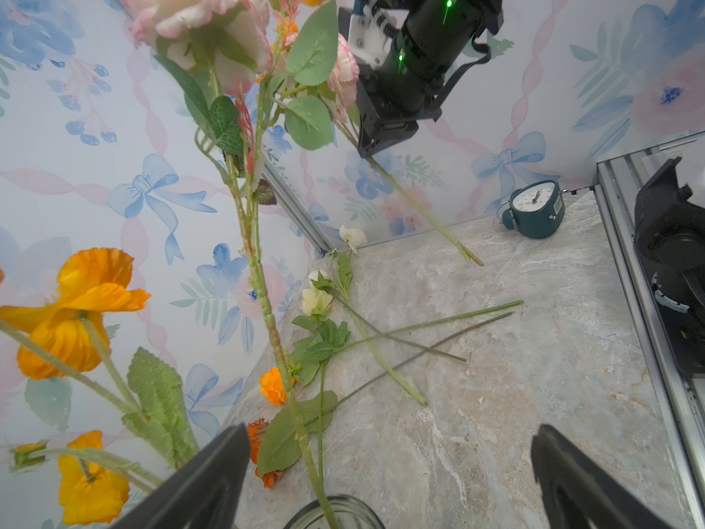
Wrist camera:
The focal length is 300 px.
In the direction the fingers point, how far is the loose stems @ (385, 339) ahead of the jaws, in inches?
14.3
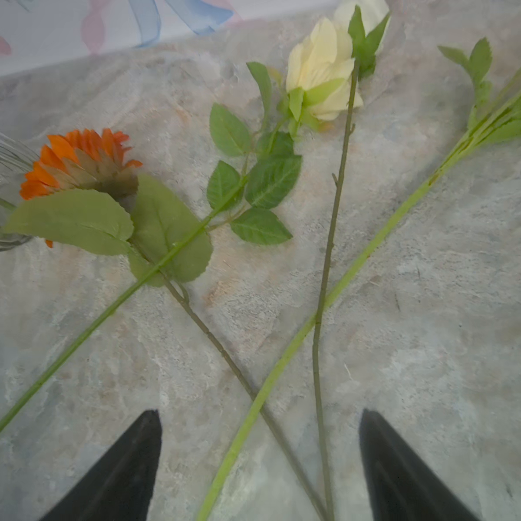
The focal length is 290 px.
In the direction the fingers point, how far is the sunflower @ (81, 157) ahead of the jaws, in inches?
7.2
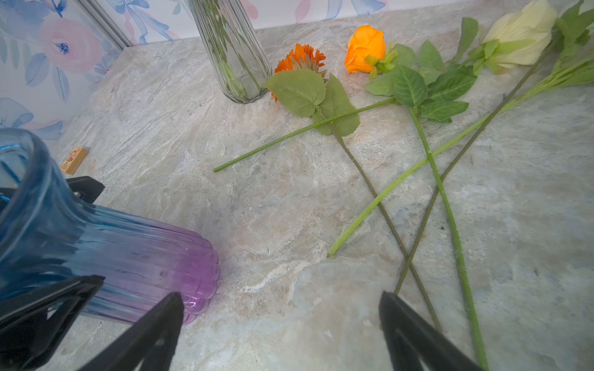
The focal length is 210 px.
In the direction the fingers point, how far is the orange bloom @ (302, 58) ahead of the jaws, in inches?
12.4
